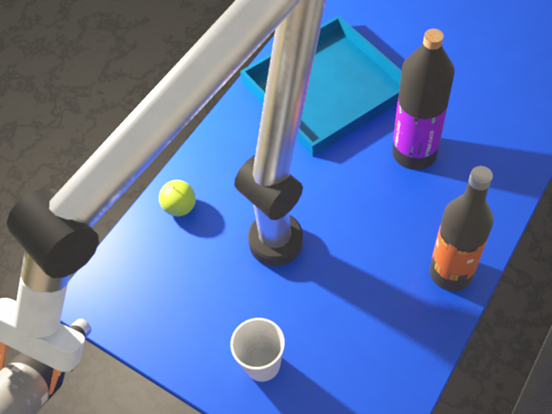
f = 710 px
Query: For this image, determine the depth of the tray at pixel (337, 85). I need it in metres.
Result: roughly 1.49 m
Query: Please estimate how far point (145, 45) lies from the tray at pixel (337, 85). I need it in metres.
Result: roughly 1.50 m
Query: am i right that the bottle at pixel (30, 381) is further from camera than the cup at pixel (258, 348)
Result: no
